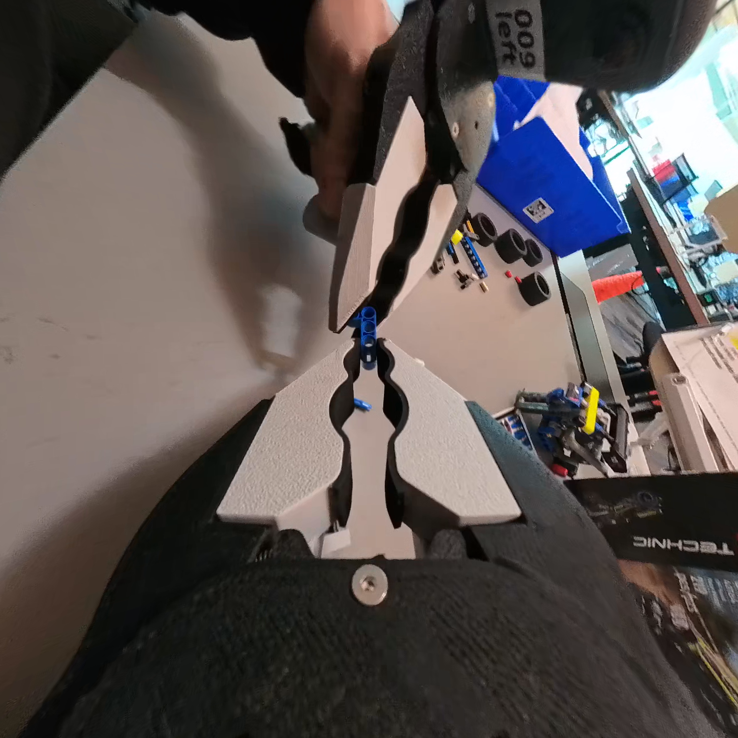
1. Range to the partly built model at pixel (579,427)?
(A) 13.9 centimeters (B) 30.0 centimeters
(B) 30.0 centimeters
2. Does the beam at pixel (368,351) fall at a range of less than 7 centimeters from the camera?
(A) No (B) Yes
(A) No
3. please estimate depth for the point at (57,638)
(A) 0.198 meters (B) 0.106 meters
(B) 0.106 meters
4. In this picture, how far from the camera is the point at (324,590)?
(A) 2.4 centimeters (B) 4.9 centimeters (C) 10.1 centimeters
(B) 4.9 centimeters
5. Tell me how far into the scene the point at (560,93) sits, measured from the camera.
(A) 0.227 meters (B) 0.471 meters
(B) 0.471 meters
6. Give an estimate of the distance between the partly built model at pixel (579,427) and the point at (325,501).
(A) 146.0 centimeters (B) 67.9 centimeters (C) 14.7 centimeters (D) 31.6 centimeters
(D) 31.6 centimeters
